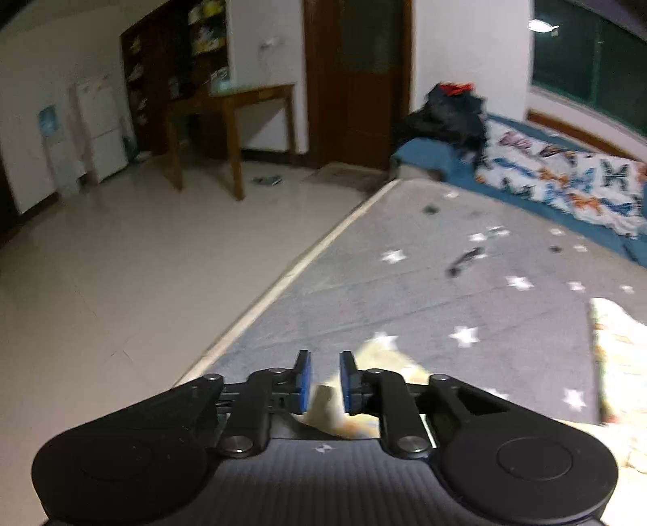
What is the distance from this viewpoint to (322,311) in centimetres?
27.4

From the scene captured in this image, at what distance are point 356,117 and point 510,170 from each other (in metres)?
1.266

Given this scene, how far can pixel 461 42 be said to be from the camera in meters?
1.292

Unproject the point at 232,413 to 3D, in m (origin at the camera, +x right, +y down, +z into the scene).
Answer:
(-0.025, 0.035, 0.073)

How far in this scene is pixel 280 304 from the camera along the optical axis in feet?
0.928

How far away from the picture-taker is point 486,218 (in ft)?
1.356

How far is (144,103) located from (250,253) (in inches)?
122.28

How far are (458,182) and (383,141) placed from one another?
994 mm

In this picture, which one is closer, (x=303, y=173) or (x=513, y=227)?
(x=513, y=227)

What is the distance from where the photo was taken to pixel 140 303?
4.159ft

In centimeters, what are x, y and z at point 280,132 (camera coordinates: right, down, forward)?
(-40.8, -134.3, 239.8)

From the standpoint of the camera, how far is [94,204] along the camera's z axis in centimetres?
235.2

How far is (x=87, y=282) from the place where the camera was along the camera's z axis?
1391 millimetres

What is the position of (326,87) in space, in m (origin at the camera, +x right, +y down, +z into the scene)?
(0.006, -1.562, 2.019)

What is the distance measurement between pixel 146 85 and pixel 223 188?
7.382ft

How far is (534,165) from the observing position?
1303 millimetres

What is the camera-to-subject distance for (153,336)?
3.663 feet

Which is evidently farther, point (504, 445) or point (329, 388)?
point (329, 388)

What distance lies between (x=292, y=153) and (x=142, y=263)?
1597 millimetres

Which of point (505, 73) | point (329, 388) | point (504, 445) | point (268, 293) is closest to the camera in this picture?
point (504, 445)

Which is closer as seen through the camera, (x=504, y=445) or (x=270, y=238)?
(x=504, y=445)

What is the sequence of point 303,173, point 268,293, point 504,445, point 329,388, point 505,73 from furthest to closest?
1. point 303,173
2. point 505,73
3. point 268,293
4. point 329,388
5. point 504,445

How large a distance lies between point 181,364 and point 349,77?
7.214 feet
